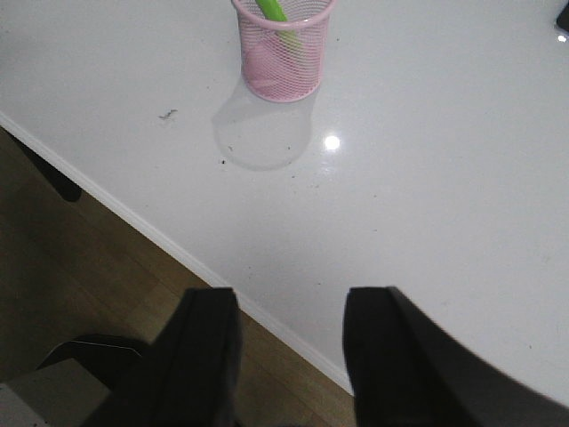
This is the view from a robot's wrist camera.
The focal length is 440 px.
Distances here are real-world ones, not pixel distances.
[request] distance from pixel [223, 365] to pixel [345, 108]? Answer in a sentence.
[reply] I get 37.0 cm.
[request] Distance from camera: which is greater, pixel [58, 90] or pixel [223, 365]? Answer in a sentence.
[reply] I'd go with pixel [58, 90].
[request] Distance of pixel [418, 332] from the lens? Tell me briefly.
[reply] Roughly 8.7 cm from the viewpoint.
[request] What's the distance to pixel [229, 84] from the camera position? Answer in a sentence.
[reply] The camera is 43.5 cm from pixel [229, 84].
